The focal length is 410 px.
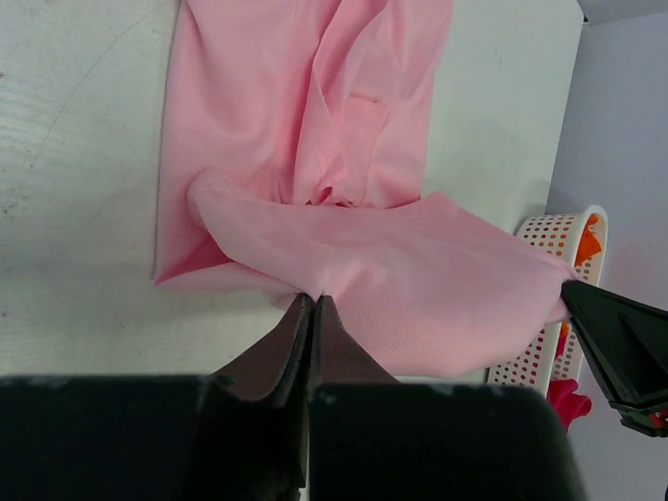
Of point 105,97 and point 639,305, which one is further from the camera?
point 639,305

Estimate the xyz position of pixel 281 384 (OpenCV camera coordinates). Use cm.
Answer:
(-0.9, 2.3, 7.1)

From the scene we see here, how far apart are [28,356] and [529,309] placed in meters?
0.263

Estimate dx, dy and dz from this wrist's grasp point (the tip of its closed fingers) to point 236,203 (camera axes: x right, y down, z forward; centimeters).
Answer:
(-4.9, -4.6, 8.2)

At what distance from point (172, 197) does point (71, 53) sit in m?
0.079

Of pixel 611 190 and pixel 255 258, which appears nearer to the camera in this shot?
pixel 255 258

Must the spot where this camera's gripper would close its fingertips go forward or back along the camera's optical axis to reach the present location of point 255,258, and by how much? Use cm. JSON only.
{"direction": "forward", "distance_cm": 4.4}

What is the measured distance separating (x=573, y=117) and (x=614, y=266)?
26.6 centimetres

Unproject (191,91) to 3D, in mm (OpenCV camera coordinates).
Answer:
(-78, -91, 225)

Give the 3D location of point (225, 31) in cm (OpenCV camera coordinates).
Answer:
(-6.0, -12.6, 22.9)

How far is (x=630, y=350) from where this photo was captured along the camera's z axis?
9.73 inches

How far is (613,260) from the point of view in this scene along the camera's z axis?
0.674 metres

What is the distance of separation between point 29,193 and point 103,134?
43 millimetres

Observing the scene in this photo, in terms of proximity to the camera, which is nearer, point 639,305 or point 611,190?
point 639,305

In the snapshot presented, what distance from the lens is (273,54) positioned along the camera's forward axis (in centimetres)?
24.9

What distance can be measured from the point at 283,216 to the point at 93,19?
0.432 feet

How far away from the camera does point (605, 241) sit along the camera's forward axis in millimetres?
672

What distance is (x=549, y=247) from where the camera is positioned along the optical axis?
544mm

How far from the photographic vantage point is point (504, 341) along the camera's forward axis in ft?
0.709

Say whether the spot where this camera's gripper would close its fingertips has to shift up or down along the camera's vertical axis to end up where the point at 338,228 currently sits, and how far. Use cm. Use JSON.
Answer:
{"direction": "up", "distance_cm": 3.4}

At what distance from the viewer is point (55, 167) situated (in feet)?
0.613

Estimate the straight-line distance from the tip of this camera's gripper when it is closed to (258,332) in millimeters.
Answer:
152

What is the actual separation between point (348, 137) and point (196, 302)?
6.32 inches

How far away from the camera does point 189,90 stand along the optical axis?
22.4 cm

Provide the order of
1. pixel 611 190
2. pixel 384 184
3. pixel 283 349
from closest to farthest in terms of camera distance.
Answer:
pixel 283 349 < pixel 384 184 < pixel 611 190

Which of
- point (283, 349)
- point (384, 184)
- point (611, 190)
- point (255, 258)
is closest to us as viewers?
point (283, 349)

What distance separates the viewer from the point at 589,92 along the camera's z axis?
2.275ft
